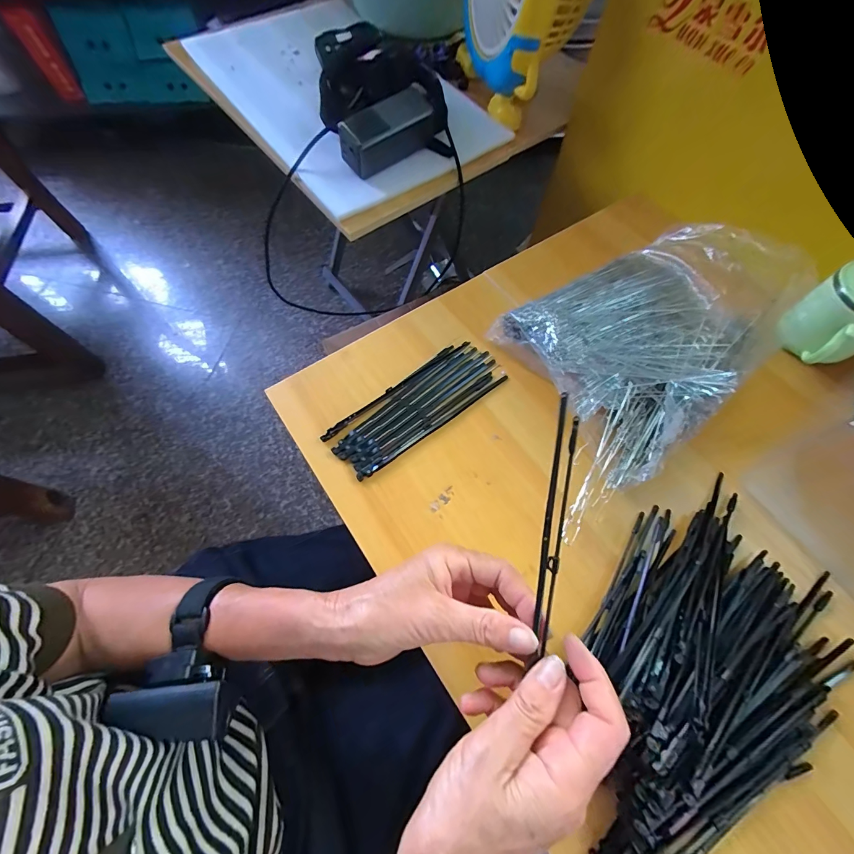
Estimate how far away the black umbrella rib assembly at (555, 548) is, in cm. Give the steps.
Edges: (567, 395), (532, 666)
True size ≈ 16.7 cm
Size in the image = sqrt((567 - 532)^2 + (666 - 395)^2) = 273 px
Focal length ≈ 370 px
Distance from the camera = focal length * true size / size in the image = 370 * 16.7 / 273 = 22.6 cm
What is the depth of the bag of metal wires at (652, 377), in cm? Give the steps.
Edges: (804, 254), (574, 531)
True size ≈ 35.9 cm
Size in the image = sqrt((804 - 574)^2 + (531 - 254)^2) = 360 px
Distance from the camera = focal length * true size / size in the image = 370 * 35.9 / 360 = 36.9 cm
